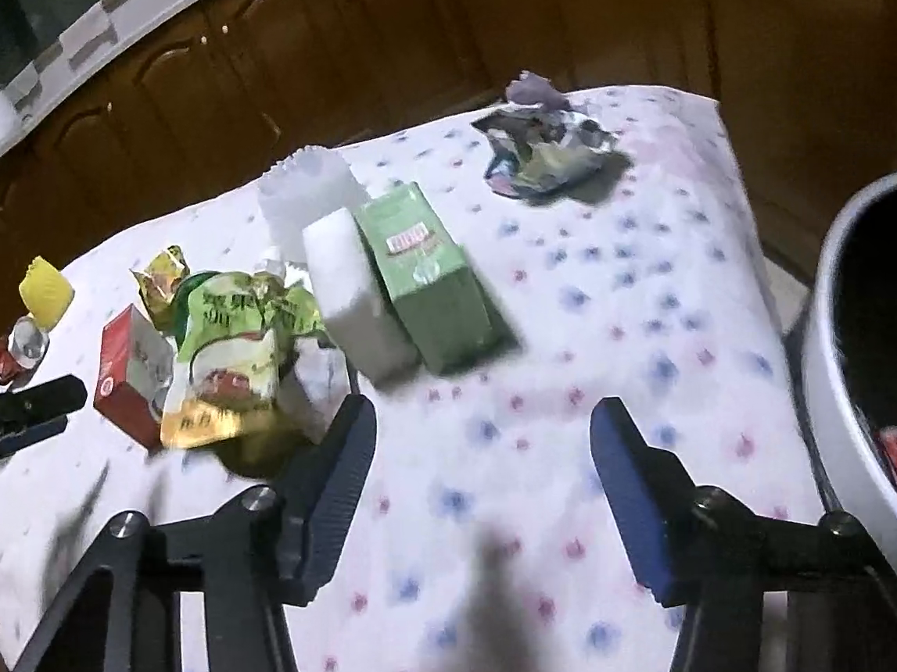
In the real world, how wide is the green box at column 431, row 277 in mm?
33 millimeters

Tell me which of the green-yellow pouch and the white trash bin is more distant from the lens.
the green-yellow pouch

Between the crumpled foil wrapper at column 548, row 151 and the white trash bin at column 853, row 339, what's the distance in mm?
172 millimeters

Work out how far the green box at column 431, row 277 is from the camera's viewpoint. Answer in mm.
183 millimeters

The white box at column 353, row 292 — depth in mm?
188 millimeters

